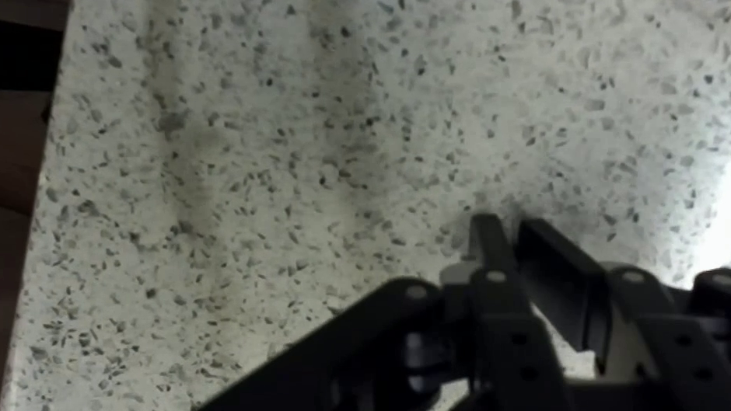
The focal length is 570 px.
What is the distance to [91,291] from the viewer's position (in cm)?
20.2

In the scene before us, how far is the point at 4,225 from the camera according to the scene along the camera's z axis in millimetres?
1005

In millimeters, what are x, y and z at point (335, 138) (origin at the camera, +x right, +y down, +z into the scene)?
(-9, -21, 176)

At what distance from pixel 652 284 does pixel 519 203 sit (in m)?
0.054

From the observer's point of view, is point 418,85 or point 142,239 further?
point 142,239

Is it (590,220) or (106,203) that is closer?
(590,220)

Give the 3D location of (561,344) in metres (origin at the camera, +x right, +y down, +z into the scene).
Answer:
(0.059, 0.042, 0.168)

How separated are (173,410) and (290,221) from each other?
80 mm

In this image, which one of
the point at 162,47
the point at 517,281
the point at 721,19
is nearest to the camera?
the point at 517,281

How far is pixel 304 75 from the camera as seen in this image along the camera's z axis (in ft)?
0.574

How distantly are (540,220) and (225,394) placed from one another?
3.99 inches

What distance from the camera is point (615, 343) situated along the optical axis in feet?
0.320

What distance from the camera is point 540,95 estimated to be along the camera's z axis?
6.36 inches

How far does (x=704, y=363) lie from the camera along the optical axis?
88 mm

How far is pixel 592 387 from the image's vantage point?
93mm

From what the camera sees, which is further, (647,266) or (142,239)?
(142,239)

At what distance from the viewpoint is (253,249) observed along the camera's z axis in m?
0.187

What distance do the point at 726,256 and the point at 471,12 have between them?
0.337ft

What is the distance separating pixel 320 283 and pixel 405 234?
0.105ft

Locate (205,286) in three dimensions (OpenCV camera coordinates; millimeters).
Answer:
(-52, 26, 193)

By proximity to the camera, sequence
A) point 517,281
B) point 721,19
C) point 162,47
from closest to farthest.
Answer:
1. point 517,281
2. point 721,19
3. point 162,47

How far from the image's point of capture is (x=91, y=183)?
19.5 cm

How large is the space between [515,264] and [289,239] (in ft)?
0.257
